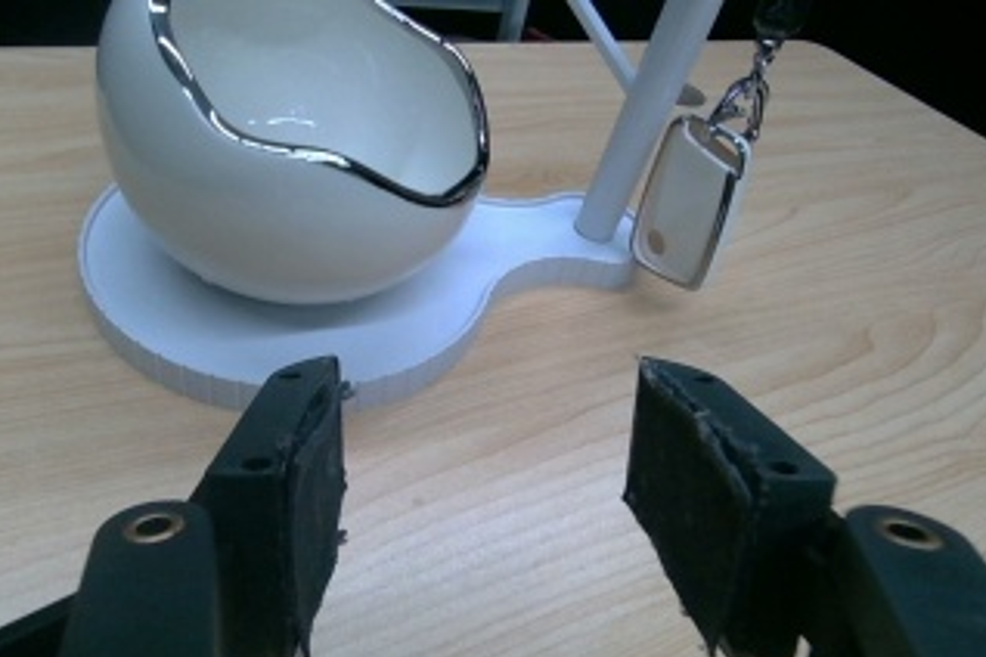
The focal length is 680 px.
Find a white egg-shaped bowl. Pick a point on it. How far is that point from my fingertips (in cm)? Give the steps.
Where the fingertips would meet: at (482, 417), depth ~ 11.4 cm
White egg-shaped bowl: at (296, 122), depth ~ 27.6 cm
Forward = object depth - fingertip depth = 27.6 - 11.4 = 16.2 cm
Right of the fingertips ~ -6.3 cm
Down from the fingertips ~ -11.0 cm
Distance = sqrt(forward**2 + right**2 + down**2) = sqrt(16.2**2 + (-6.3)**2 + (-11.0)**2) = 20.6 cm
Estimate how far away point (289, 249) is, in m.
0.207
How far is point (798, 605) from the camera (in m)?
0.074
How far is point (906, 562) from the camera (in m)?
0.061
